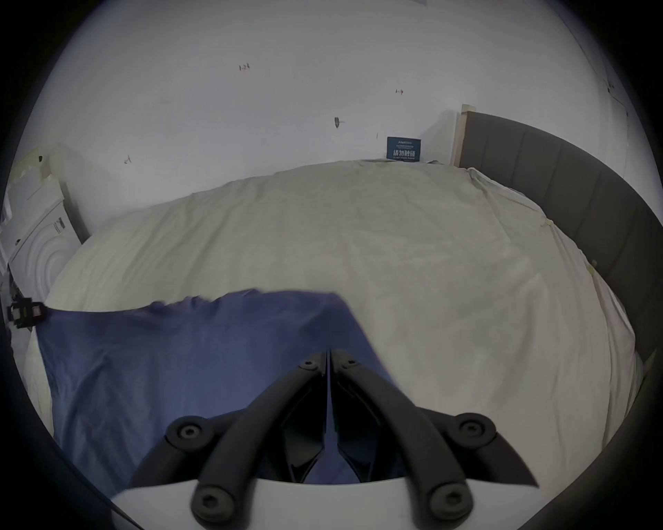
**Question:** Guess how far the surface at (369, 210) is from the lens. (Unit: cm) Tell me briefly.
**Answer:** Relative to the camera, the surface at (369, 210) sits at a depth of 38.2 cm.

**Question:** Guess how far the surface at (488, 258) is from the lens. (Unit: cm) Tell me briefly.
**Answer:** Relative to the camera, the surface at (488, 258) sits at a depth of 26.2 cm.

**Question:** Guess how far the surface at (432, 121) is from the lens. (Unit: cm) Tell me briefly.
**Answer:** Relative to the camera, the surface at (432, 121) sits at a depth of 67.2 cm.

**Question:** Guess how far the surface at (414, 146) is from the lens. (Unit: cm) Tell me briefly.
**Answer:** Relative to the camera, the surface at (414, 146) sits at a depth of 75.2 cm.

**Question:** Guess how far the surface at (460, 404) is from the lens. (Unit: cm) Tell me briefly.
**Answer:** Relative to the camera, the surface at (460, 404) sits at a depth of 12.6 cm.

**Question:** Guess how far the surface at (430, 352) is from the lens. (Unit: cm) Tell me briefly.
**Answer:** Relative to the camera, the surface at (430, 352) sits at a depth of 16.9 cm.

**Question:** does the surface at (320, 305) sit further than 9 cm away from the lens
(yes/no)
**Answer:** yes

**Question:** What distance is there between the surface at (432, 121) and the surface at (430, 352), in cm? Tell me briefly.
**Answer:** The surface at (432, 121) and the surface at (430, 352) sit about 98.0 cm from each other.

